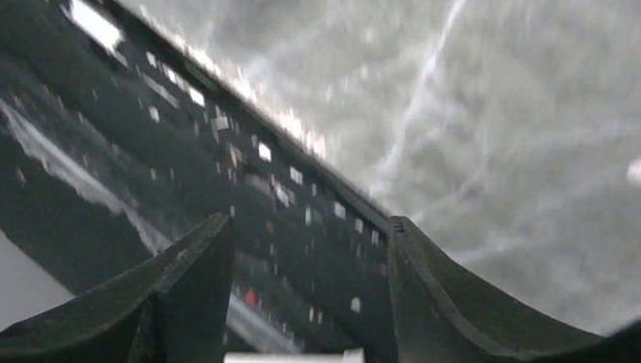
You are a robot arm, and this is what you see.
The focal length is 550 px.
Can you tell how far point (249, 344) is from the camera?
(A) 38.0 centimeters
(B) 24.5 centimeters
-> B
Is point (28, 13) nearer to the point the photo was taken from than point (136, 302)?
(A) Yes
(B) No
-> B
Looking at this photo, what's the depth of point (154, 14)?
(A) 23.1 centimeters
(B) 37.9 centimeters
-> A
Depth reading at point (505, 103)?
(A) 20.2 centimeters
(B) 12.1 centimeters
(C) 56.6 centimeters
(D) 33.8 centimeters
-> A
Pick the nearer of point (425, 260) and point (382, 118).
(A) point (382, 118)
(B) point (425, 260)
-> B
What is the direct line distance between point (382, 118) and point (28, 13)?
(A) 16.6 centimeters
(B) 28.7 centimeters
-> A
